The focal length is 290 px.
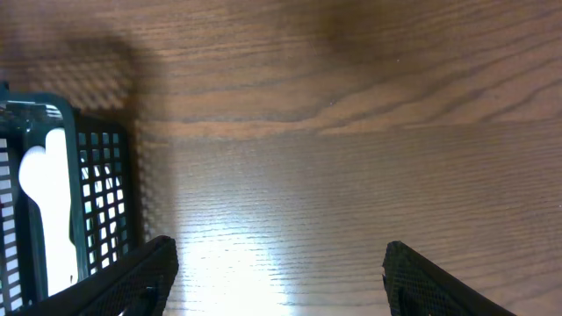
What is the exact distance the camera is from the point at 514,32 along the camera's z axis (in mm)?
242

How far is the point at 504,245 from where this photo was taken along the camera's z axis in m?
0.255

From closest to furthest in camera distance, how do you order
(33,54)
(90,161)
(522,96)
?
(90,161) → (522,96) → (33,54)

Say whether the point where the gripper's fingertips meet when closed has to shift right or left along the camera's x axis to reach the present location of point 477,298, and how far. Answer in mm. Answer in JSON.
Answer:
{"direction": "right", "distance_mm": 42}

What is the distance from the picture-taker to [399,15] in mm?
246

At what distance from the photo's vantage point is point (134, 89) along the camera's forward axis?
26.3 cm

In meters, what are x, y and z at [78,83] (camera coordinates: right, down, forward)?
(-0.188, -0.069, 0.265)

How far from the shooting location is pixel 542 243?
0.830 ft

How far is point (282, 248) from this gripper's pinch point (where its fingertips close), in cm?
17.9

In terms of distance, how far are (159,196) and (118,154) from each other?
0.053 meters

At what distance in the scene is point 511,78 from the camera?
244 millimetres

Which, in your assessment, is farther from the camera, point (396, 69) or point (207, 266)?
point (207, 266)

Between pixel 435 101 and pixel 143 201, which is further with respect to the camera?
pixel 143 201

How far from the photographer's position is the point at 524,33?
241 millimetres

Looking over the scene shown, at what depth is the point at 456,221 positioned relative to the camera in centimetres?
25.6

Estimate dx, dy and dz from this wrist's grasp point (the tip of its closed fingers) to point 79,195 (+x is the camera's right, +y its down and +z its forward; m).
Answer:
(-0.128, -0.010, 0.087)

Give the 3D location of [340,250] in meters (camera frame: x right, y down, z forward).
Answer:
(0.057, 0.087, 0.264)

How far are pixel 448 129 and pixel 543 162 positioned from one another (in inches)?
3.47

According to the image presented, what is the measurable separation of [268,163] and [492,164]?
199 millimetres

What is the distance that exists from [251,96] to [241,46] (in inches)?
1.79

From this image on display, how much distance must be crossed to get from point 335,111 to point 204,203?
0.485 feet

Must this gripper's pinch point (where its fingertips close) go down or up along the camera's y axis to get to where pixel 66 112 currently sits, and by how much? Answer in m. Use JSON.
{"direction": "up", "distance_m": 0.063}

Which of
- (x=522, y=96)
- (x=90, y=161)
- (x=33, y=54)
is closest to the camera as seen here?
(x=90, y=161)

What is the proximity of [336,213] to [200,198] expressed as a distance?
127 millimetres

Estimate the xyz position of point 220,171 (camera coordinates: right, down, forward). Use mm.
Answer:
(-53, 14, 264)

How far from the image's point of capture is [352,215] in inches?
10.26

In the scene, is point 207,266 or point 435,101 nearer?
point 435,101
